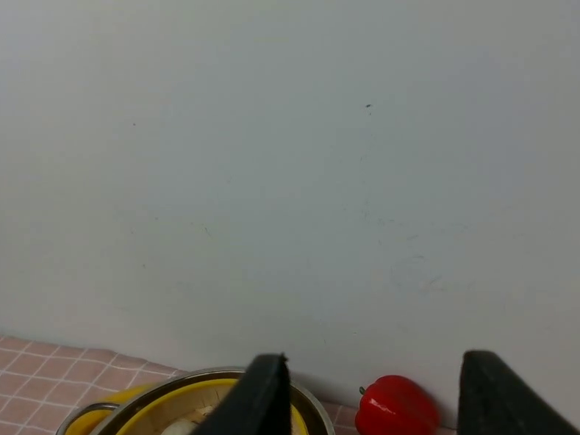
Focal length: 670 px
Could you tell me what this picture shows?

A robot gripper's dark fingertips reach in front of a metal-rimmed pot with a yellow interior and a shiny red object, all on a tiled surface against a plain pale wall.

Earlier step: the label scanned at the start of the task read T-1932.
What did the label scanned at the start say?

The label read T-1932.

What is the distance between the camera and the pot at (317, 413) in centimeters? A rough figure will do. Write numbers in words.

seventy-three centimetres

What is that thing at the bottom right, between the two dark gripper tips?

It is a shiny, rounded red object that looks a bit like a bell pepper or an apple.

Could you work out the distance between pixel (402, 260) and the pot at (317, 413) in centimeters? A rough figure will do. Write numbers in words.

twenty centimetres

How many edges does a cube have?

Twelve edges

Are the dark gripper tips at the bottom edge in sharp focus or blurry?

Blurry

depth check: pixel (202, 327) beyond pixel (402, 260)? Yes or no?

yes

